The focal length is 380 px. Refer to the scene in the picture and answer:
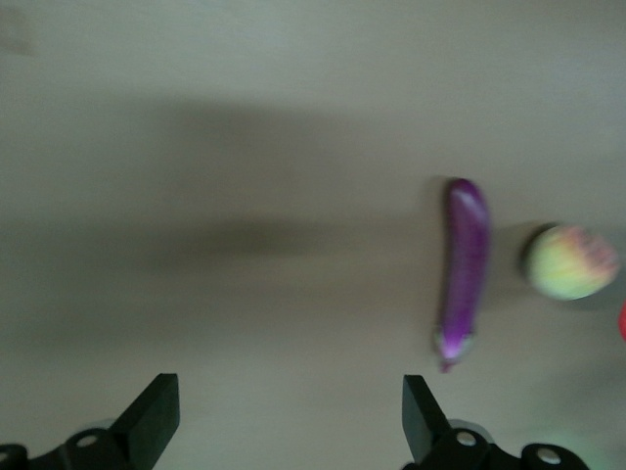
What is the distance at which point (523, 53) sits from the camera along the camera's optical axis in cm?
33.9

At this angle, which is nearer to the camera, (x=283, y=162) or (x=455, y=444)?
(x=455, y=444)

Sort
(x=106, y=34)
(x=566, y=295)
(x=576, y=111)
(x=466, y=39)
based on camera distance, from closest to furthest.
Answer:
(x=106, y=34), (x=466, y=39), (x=576, y=111), (x=566, y=295)

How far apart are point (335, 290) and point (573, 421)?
1.622 ft

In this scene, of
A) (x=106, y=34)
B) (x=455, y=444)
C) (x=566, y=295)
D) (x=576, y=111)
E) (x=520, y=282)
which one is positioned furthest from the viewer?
(x=520, y=282)

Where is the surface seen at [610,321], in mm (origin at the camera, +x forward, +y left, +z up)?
(518, -406, -114)

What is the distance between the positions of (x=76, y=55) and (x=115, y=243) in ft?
0.494

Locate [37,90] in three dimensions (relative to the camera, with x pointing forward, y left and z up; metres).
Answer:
(0.278, 0.206, 0.110)

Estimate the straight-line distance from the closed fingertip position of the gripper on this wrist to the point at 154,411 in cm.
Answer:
5.8

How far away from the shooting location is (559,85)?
358mm

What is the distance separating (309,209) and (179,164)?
4.78 inches

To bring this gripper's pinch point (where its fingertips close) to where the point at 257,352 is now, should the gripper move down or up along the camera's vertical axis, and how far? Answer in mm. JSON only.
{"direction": "down", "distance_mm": 63}

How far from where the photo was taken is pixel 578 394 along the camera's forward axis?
57.2 cm

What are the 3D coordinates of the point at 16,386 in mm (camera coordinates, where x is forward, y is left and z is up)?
(372, 297, -145)

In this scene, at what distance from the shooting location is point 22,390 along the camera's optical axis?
37.5 centimetres

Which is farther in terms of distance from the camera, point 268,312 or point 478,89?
point 268,312

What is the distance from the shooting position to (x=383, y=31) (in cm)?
30.9

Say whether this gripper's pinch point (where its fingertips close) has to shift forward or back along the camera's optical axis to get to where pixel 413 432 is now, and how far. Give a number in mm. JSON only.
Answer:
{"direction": "back", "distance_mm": 32}

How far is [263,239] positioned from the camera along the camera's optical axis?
1.190ft

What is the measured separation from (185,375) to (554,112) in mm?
465

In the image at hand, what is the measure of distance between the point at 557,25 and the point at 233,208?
331 mm

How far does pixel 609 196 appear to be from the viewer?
424 mm

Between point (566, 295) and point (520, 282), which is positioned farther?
point (520, 282)

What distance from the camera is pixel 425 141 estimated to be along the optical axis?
0.356m

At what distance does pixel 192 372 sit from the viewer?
408 mm

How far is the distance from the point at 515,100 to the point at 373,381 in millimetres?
349

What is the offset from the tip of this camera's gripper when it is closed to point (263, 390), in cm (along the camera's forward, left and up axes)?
(27.5, 5.1, -11.3)
